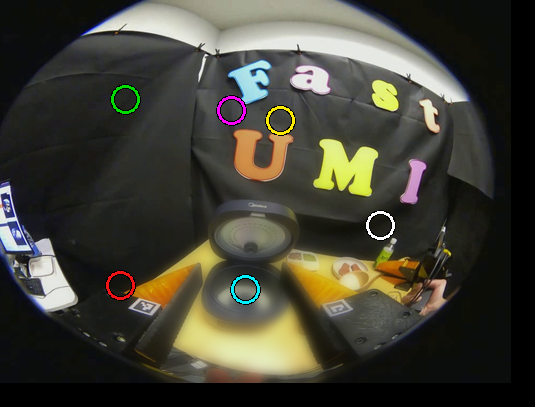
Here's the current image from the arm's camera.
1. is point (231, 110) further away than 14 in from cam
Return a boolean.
true
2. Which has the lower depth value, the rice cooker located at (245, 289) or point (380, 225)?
rice cooker located at (245, 289)
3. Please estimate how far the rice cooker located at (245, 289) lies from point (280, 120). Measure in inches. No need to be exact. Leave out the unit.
34
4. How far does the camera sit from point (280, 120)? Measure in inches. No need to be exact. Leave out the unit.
32
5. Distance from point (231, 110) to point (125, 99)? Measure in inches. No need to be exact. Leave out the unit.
23
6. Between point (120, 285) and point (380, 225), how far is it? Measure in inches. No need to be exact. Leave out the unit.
61
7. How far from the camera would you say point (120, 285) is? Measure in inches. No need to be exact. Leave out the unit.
23
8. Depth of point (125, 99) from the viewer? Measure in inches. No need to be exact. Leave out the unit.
19
